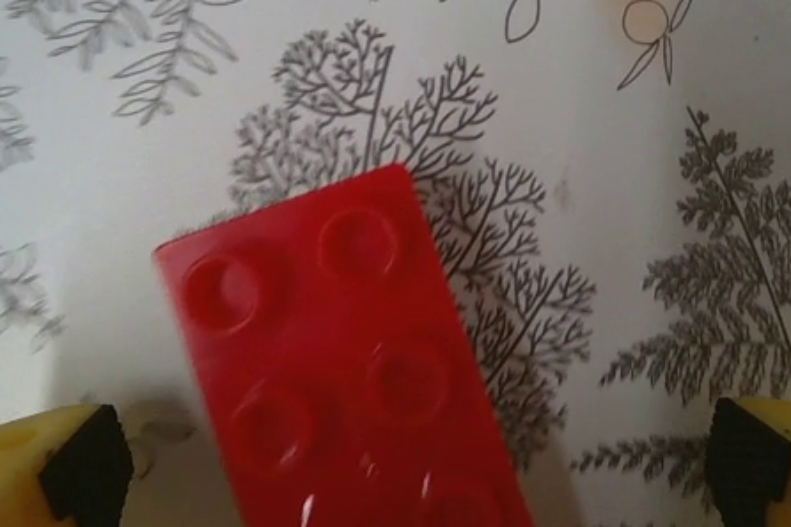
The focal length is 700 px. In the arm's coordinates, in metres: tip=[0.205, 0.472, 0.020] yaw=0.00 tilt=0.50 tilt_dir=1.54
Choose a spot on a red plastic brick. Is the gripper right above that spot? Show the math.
Red plastic brick: pixel (373, 478)
Going straight down, the gripper lands at: (420, 435)
Offset right in the image ≈ -0.006 m
Offset up in the image ≈ 0.000 m
Image right, in the arm's axes = (cos(yaw), sin(yaw)) = (cos(0.00), sin(0.00)) = (1.000, 0.000)
Image up, in the arm's axes = (-sin(yaw), cos(yaw)) = (0.000, 1.000)
Move = offset right × image right + offset up × image up = -0.006 × (1.000, 0.000) + 0.000 × (0.000, 1.000) = (-0.006, 0.000) m
Target = tip + move = (0.205, 0.472) + (-0.006, 0.000) = (0.199, 0.472) m
Distance to move = √((-0.006)² + 0.000²) = 0.006 m
Lined up (within 0.02 m)? 0.006 < 0.02, so yes
